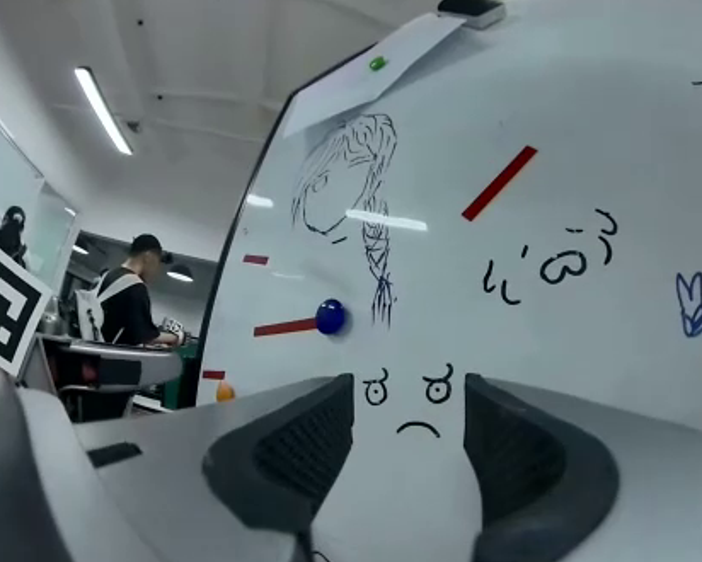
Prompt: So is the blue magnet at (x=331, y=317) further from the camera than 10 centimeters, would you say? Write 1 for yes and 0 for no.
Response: 1

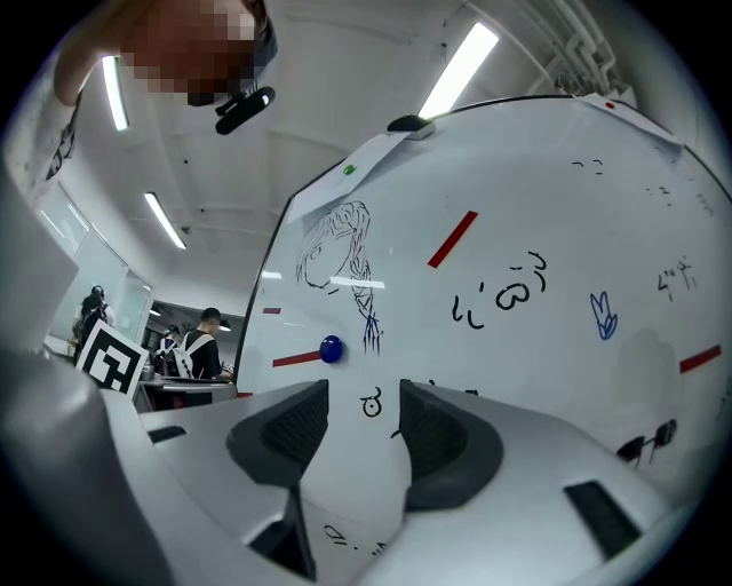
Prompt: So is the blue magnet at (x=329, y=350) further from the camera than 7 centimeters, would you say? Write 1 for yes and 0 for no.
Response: 1

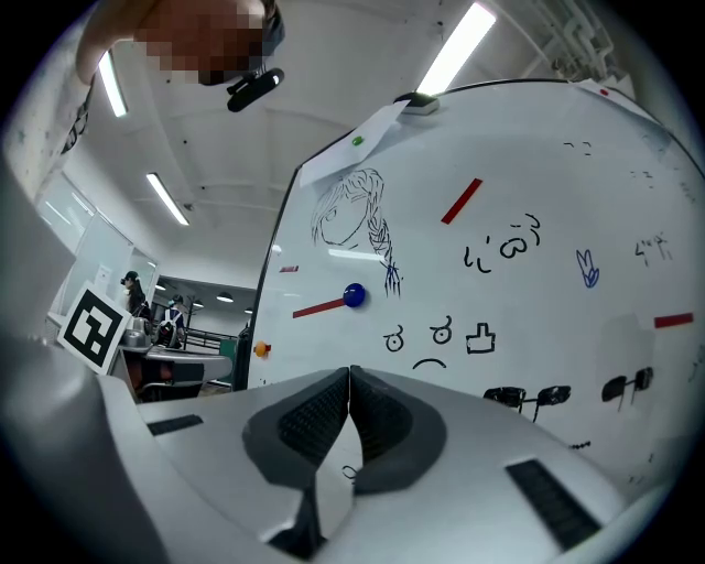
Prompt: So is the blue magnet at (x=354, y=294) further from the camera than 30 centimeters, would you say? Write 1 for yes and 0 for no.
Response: 0

